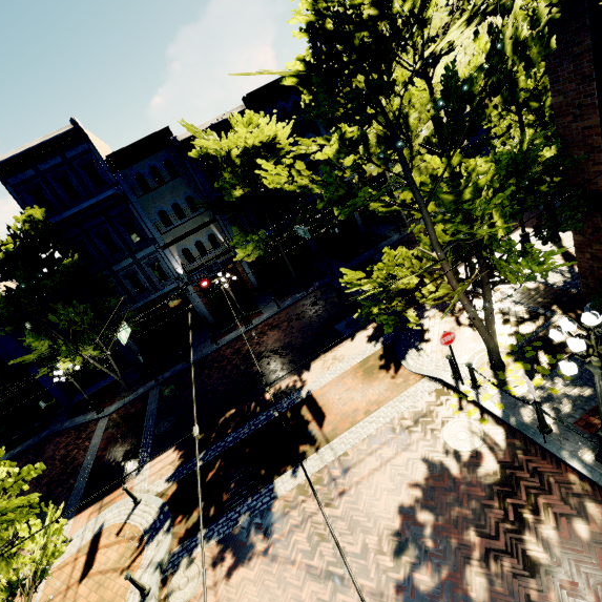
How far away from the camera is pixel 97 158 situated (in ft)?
62.5

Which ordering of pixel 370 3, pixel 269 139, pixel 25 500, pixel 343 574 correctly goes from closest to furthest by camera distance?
pixel 25 500 < pixel 370 3 < pixel 343 574 < pixel 269 139

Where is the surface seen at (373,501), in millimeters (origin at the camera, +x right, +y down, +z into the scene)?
(1779, 4944, 8589)

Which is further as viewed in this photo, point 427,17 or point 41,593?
point 41,593

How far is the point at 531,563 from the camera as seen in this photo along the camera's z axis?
6454mm

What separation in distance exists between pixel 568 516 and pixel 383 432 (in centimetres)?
432

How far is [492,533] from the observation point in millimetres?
7064

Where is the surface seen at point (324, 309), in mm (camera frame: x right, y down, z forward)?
(1231, 419, 18345)

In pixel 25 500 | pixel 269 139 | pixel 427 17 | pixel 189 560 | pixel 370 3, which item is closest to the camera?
pixel 25 500

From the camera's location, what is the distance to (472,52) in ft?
23.7

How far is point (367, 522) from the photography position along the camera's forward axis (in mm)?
8246

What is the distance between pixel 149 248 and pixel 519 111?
20176 mm

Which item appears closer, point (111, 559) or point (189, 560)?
point (189, 560)

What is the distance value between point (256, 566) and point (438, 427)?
19.1ft

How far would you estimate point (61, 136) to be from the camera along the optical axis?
1801 centimetres

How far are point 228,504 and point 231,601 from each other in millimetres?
2494

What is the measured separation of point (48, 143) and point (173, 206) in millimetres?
7217

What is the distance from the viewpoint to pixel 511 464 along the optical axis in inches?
313

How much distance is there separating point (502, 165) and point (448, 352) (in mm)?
6657

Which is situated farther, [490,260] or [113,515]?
[113,515]

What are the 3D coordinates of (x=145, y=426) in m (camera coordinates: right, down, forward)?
(-7.50, 5.98, 16.21)

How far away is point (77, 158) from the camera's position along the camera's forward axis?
18.8 m

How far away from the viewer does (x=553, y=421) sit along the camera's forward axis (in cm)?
821
